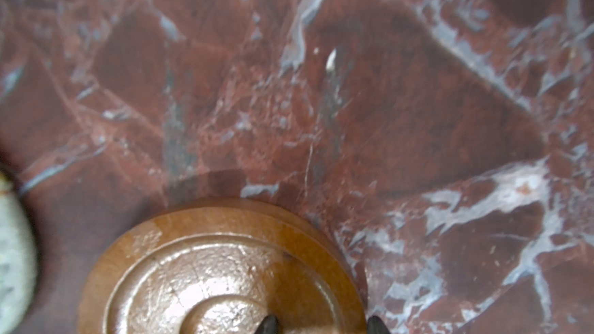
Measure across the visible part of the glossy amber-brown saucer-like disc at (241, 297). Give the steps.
True size ≈ 9.6 cm
Opposite edges: (82, 299), (359, 297)
Apparent size = √((359 − 82)² + (299 − 297)²) = 277 px
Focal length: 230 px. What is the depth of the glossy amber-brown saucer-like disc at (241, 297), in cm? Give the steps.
Depth = focal length × true size ÷ apparent size = 230 × 9.6 ÷ 277 = 8.0 cm
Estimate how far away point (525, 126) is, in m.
0.086
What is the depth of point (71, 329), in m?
0.096
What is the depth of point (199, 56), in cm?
7.3
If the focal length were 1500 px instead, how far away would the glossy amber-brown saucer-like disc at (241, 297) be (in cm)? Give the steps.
Depth = focal length × true size ÷ apparent size = 1500 × 9.6 ÷ 277 = 52.0 cm
